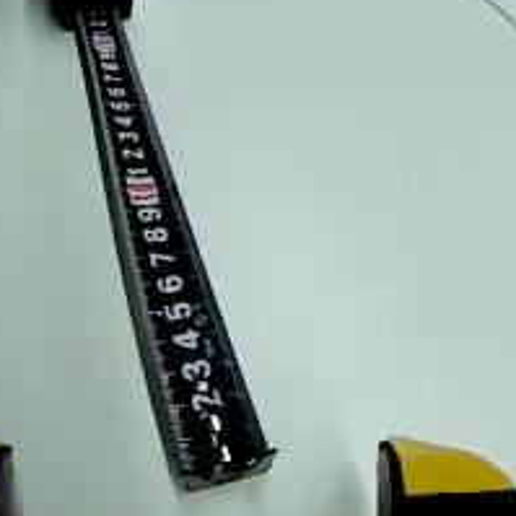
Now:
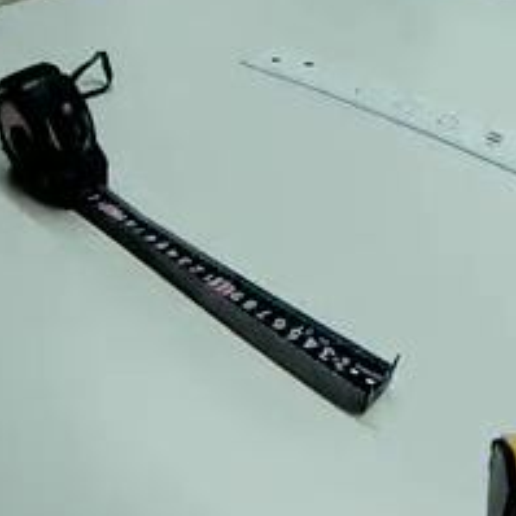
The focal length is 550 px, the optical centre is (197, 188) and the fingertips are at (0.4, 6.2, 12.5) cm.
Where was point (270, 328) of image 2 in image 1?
[155, 280]
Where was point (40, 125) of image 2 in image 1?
out of view
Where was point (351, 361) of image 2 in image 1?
[218, 401]
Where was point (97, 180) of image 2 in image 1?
[114, 5]
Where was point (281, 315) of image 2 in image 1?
[183, 271]
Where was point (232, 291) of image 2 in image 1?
[150, 204]
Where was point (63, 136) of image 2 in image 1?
out of view
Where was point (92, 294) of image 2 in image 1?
[23, 130]
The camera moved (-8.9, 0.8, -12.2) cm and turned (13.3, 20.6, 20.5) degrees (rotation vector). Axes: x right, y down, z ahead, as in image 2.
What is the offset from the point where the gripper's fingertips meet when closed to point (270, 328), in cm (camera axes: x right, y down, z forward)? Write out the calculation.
In image 1: (155, 280)
Lens distortion: small
With the camera's turn undone = (155, 280) rotated by (-13.3, -20.6, -20.5) degrees = (2, 483)
Shift in x = 2 - 270 = -268 px
Pixels from centre = 2 - 197 = -195 px
Depth = (focal length · move right - pixels from centre · move ahead) / shift = (550 · (-8.9) - (-195) · (-12.2)) / (-268) = (-4895 - 2379) / (-268) = -7274 / (-268) = 27.1 cm
Right of the camera ≈ 3.8 cm
Down from the camera ≈ 7.1 cm
From the fingertips = (right, down, depth) - fingertips = (3.8, 7.1, 27.1) - (0.4, 6.2, 12.5) = (3.4, 0.9, 14.6) cm
Would the fingertips close on that exact spot? no
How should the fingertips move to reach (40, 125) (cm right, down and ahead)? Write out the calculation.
In image 1: out of view, so can't triangulate
Depth ≈ 34.3 cm
Right of the camera ≈ -10.1 cm
Down from the camera ≈ -4.0 cm
From the fingertips = (right, down, depth) - fingertips = (-10.1, -4.0, 34.3) - (0.4, 6.2, 12.5) = (-10.5, -10.2, 21.8) cm
Would the fingertips close on that exact spot? no
